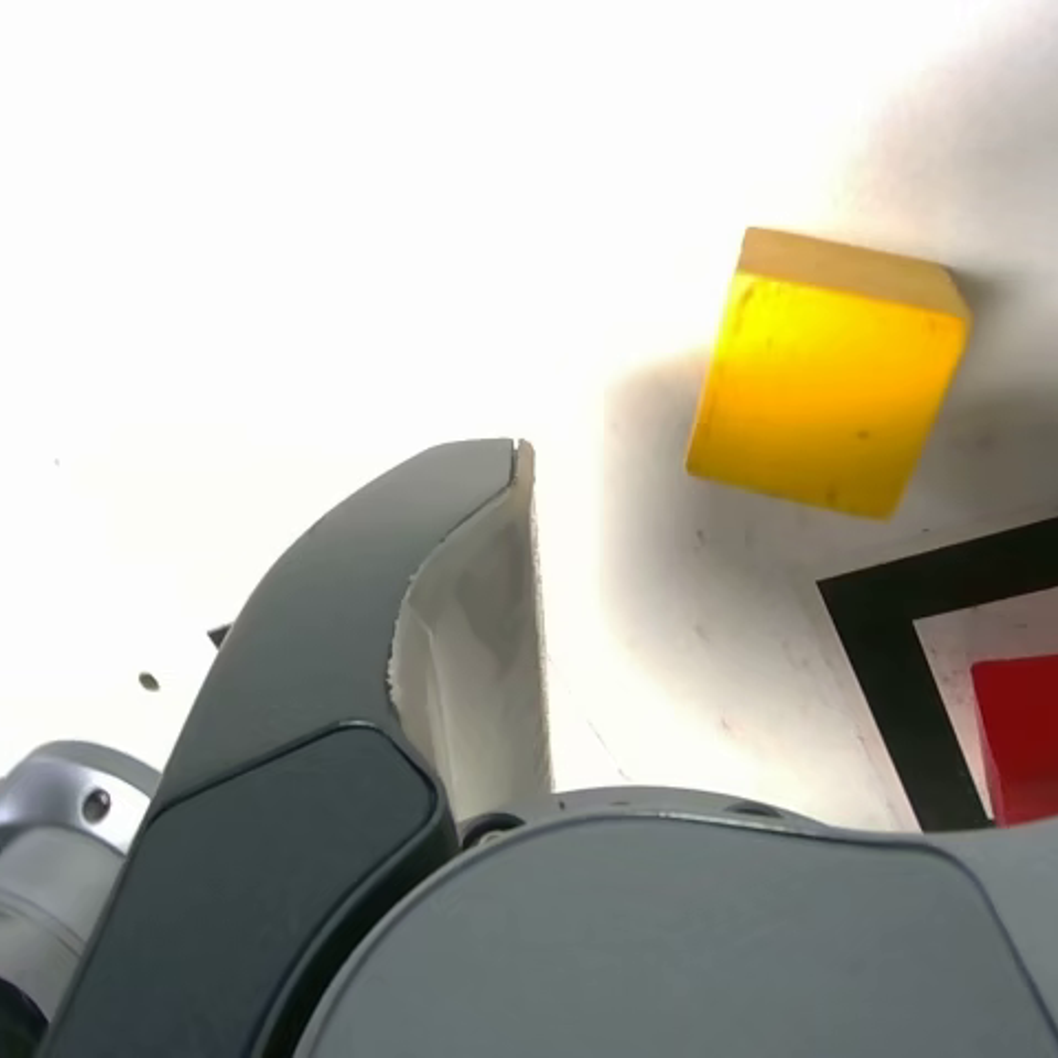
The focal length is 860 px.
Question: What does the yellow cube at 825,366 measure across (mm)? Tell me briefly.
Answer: Side to side, the width of the yellow cube at 825,366 is about 40 millimetres.

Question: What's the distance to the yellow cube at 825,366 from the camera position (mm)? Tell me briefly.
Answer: From the viewpoint of this photo, the yellow cube at 825,366 is 150 millimetres away.

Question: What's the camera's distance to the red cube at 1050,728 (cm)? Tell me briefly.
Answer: From the viewpoint of this photo, the red cube at 1050,728 is 19.1 centimetres away.

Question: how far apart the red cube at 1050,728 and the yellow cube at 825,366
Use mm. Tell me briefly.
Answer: The distance from the red cube at 1050,728 to the yellow cube at 825,366 is 106 millimetres.

